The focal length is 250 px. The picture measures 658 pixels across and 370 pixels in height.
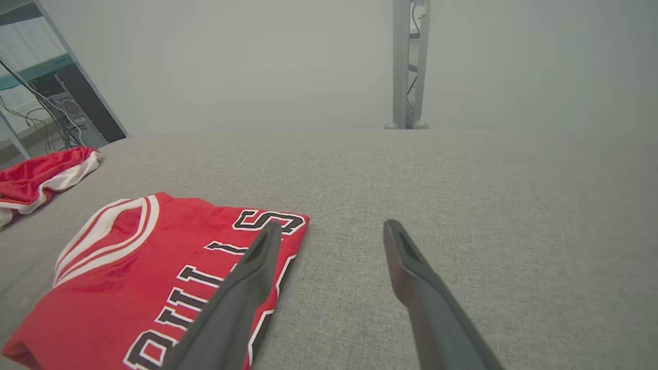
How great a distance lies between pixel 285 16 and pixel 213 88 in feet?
1.016

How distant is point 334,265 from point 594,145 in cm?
36.6

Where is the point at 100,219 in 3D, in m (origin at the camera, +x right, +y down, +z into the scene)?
(-0.220, 0.031, 0.241)

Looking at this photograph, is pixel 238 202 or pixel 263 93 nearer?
pixel 238 202

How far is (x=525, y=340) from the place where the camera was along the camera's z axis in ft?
0.498

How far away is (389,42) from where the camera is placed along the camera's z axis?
56.5cm

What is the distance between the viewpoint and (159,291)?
0.191 m

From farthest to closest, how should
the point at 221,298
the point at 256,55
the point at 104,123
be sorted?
the point at 104,123, the point at 256,55, the point at 221,298

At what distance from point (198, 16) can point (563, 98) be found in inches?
34.46

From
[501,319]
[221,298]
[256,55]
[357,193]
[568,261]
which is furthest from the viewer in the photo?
[256,55]

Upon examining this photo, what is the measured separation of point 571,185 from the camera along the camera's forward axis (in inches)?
9.83

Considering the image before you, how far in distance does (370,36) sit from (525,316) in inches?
22.97

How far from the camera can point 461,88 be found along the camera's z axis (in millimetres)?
592

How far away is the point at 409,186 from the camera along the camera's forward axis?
274 mm

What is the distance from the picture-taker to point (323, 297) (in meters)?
0.191

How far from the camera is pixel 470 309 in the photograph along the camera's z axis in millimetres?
170

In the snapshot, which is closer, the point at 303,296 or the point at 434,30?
the point at 303,296

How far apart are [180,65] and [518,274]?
88.2 centimetres

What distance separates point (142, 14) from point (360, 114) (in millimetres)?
635

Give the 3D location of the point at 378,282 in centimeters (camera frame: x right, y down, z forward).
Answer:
(3.8, 7.2, 19.3)

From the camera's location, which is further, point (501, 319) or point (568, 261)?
point (568, 261)

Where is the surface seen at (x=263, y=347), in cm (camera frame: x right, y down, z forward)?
(-4.4, 11.0, 17.4)

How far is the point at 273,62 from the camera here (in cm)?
65.5
